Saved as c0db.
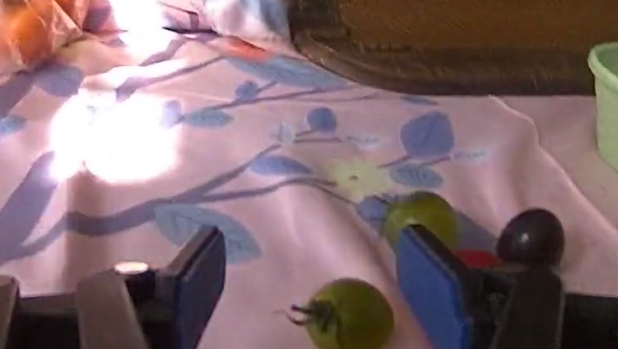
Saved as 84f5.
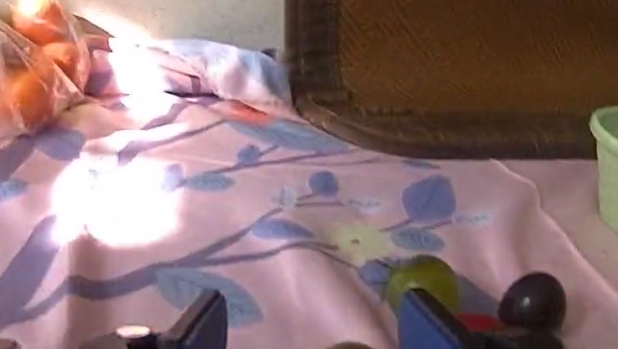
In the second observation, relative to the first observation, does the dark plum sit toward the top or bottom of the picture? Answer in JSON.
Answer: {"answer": "bottom"}
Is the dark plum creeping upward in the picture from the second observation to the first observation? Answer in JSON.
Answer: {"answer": "yes"}
